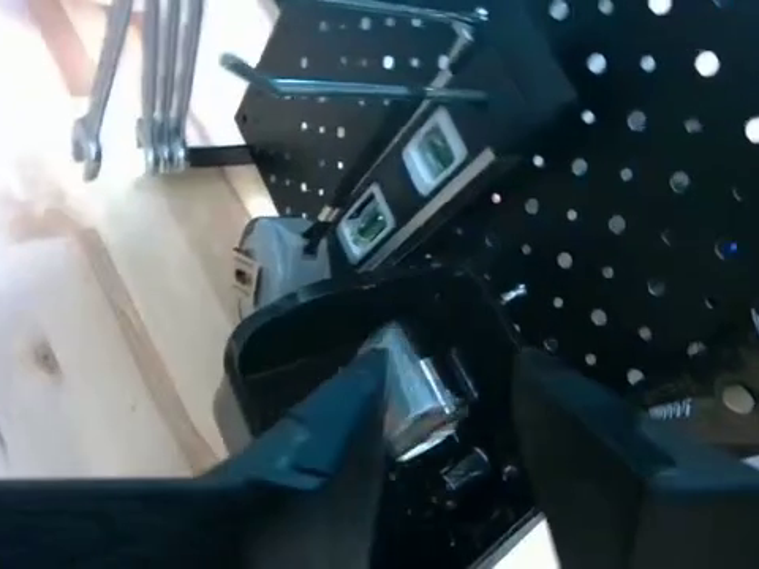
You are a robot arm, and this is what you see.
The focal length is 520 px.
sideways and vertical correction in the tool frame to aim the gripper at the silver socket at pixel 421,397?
0.9 cm left and 6.3 cm down
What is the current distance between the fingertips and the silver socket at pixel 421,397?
approx 10.6 cm
